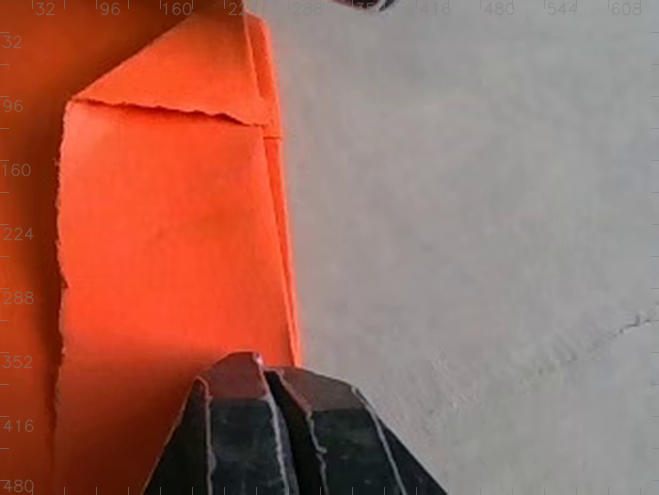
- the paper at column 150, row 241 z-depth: 11 centimetres
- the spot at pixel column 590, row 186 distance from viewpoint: 13 centimetres
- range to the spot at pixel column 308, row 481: 7 centimetres
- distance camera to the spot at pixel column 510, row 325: 12 centimetres
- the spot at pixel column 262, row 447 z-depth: 7 centimetres
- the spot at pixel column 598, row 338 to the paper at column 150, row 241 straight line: 6 centimetres
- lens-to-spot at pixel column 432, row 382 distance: 11 centimetres
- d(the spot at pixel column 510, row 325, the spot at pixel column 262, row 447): 5 centimetres
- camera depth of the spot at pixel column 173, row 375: 11 centimetres
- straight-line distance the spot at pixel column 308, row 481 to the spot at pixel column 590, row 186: 8 centimetres
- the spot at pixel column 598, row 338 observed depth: 12 centimetres
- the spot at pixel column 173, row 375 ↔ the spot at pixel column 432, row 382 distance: 3 centimetres
